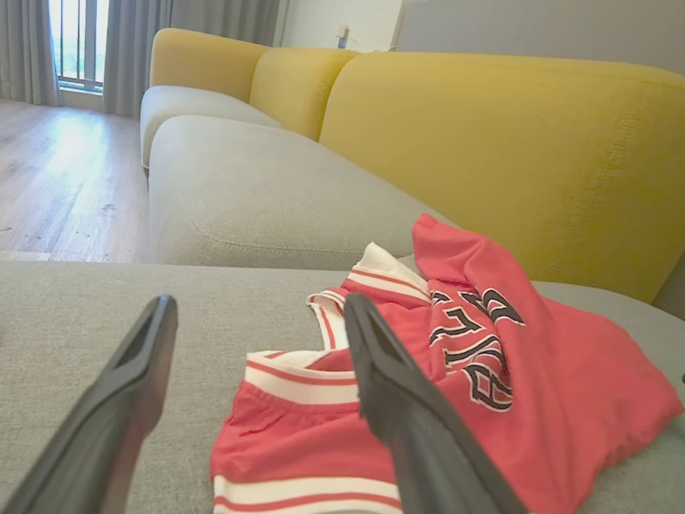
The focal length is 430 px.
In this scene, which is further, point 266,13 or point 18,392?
point 266,13

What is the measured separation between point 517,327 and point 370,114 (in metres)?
1.13

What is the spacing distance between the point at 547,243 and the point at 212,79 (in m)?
2.31

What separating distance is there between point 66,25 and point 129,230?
2666 millimetres

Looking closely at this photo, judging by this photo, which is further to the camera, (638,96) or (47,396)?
(638,96)

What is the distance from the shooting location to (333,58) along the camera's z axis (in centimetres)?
167.8

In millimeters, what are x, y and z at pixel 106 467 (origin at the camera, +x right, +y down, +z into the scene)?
(-35, 32, 58)

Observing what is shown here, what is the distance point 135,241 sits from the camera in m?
1.23

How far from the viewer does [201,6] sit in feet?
10.13

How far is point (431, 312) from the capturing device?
36.1cm

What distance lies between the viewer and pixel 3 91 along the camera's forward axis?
2730 mm

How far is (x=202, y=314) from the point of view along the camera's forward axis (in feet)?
0.99

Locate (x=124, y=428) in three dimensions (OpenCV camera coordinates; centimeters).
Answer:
(-3.5, 2.8, 6.4)

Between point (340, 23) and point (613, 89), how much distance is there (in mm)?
1882

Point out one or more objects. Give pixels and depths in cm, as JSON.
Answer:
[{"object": "garment", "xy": [486, 394], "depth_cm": 26.2}, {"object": "yellow backrest", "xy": [528, 141], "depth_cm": 84.2}]

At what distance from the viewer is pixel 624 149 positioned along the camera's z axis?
729 millimetres

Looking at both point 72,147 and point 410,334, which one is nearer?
point 410,334

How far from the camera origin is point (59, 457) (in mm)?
55
